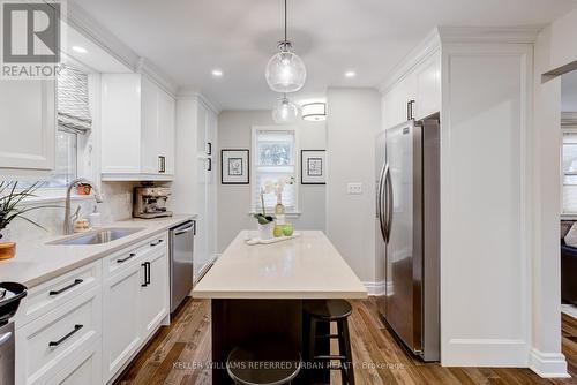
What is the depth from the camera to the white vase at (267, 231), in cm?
224.4
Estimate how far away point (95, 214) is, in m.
2.71
